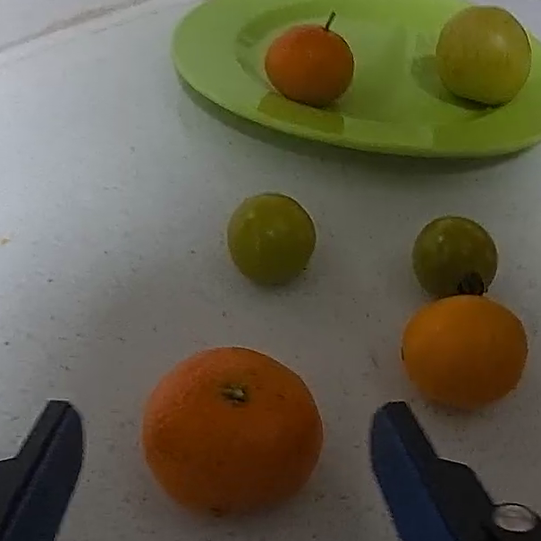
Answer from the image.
In a mirror-image copy of this photo, is the yellow-green fruit at pixel (483, 47) to the left or right of the orange citrus at pixel (230, 422)?
A: right B: left
B: left
In a depth visualization where nearer surfaces are drawn brighter, which would appear darker, the orange citrus at pixel (230, 422) or the yellow-green fruit at pixel (483, 47)?
A: the orange citrus B: the yellow-green fruit
B: the yellow-green fruit
If the photo were read like a map with north at the top, which of the orange citrus at pixel (230, 422) or the yellow-green fruit at pixel (483, 47) would be further south?
A: the yellow-green fruit B: the orange citrus
B: the orange citrus
After a horizontal flip of the picture, which one should I tell a viewer is the leftmost, the orange citrus at pixel (230, 422) or the yellow-green fruit at pixel (483, 47)?
A: the orange citrus B: the yellow-green fruit
B: the yellow-green fruit
If a sonar at the camera pinged, whose echo would come back first, the yellow-green fruit at pixel (483, 47) or the orange citrus at pixel (230, 422)?
A: the orange citrus B: the yellow-green fruit
A: the orange citrus
Is the green plate at pixel (399, 107) farther from the right or left edge of the photo?
A: left B: right
A: left
